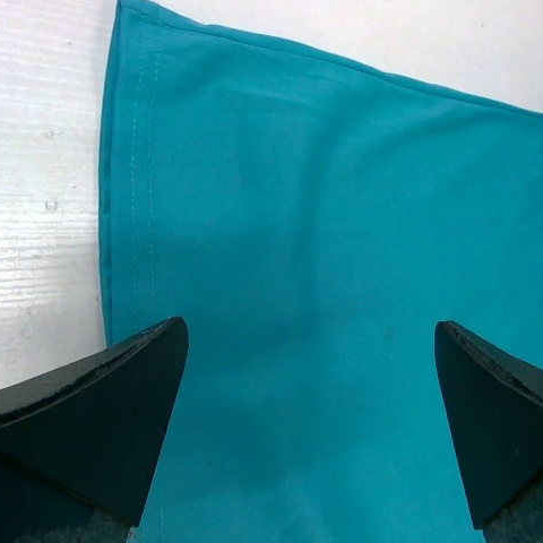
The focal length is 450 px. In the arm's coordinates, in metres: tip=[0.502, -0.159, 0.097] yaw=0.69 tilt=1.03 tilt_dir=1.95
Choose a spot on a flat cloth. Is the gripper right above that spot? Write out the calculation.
Flat cloth: pixel (363, 226)
Spot straight below the gripper: (246, 320)
Error right in the image ≈ 0.065 m
Error up in the image ≈ 0.052 m
Image right, in the arm's axes = (cos(yaw), sin(yaw)) = (cos(0.69), sin(0.69)) = (0.771, 0.637)
Image up, in the arm's axes = (-sin(yaw), cos(yaw)) = (-0.637, 0.771)
Move = error right × image right + error up × image up = 0.065 × (0.771, 0.637) + 0.052 × (-0.637, 0.771) = (0.017, 0.081) m
New position = tip + move = (0.502, -0.159) + (0.017, 0.081) = (0.519, -0.078) m
Distance to move = √(0.017² + 0.081²) = 0.083 m
Lined up (within 0.02 m)? 0.083 ≥ 0.02, so no
